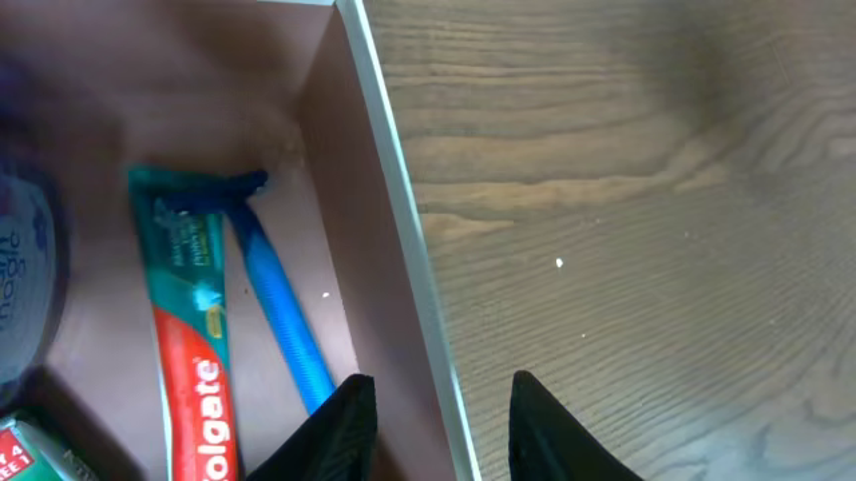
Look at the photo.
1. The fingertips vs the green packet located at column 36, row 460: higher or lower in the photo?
Higher.
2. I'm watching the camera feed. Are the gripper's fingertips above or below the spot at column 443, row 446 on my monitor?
Above.
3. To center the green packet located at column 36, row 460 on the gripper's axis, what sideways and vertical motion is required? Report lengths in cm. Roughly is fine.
11 cm to the left, 4 cm down.
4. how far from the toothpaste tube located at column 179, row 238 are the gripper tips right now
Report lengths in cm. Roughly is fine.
12 cm.
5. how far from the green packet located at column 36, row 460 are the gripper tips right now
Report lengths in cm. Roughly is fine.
12 cm.
